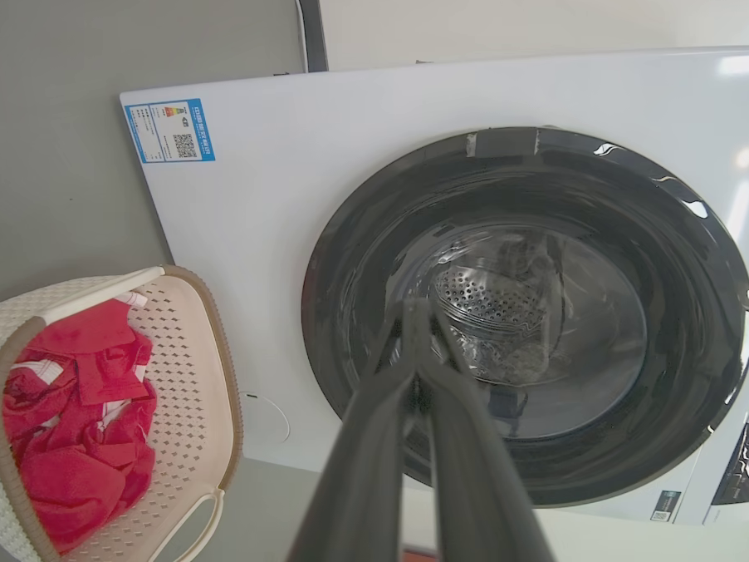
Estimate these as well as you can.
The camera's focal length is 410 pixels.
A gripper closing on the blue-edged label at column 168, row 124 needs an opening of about 7.2 centimetres.
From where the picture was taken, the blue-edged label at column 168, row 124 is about 49.5 centimetres away.
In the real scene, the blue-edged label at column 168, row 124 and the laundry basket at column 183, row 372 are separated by 31.2 centimetres, point to point.
